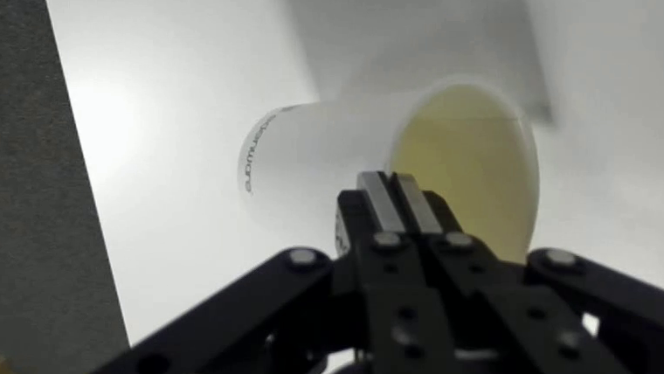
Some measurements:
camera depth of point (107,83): 34.1 cm
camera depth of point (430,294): 10.8 cm
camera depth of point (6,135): 166.6 cm
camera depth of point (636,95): 21.2 cm
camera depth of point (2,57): 149.7 cm
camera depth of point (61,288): 197.0 cm
